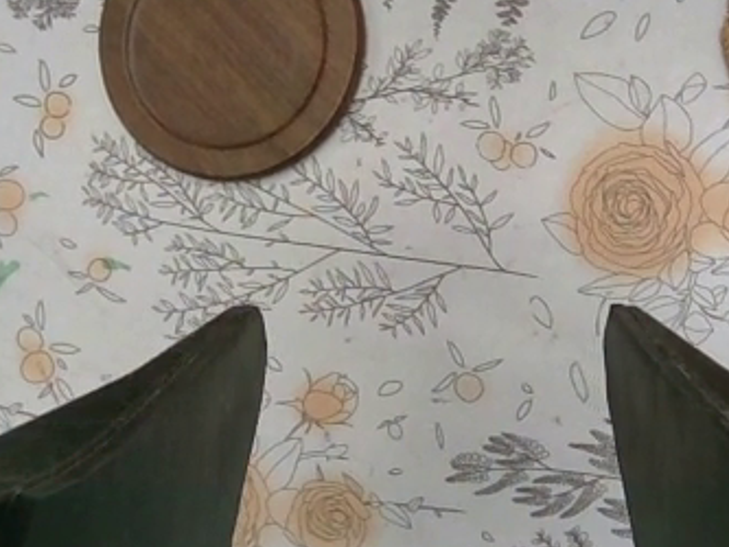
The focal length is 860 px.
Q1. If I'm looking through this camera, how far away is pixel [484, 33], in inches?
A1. Maybe 10 inches.

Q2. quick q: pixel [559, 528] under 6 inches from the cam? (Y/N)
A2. N

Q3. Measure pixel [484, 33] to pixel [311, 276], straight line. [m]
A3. 0.10 meters or so.

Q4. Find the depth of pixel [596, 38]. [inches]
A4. 10 inches from the camera.

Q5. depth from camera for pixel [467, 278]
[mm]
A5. Roughly 273 millimeters from the viewpoint.

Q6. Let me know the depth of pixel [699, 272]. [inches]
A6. The camera is 10 inches from pixel [699, 272].

